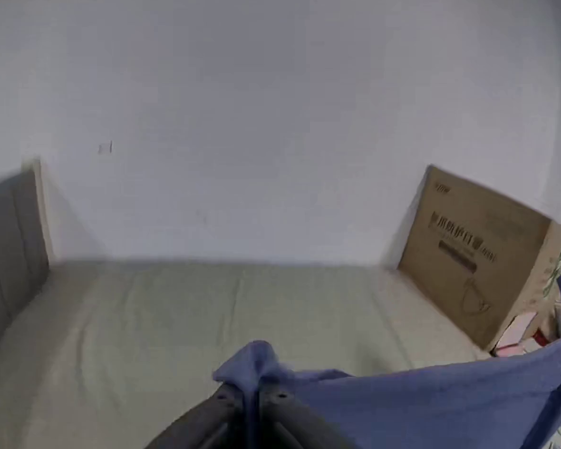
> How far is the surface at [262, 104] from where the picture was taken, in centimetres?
84.4cm.
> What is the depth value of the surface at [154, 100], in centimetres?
74.4cm.
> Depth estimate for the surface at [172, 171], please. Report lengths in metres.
0.838m.
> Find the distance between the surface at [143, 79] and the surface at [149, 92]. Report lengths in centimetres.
5.1cm.
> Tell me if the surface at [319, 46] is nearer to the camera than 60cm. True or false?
False.
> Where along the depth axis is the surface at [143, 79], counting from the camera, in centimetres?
70.9cm.
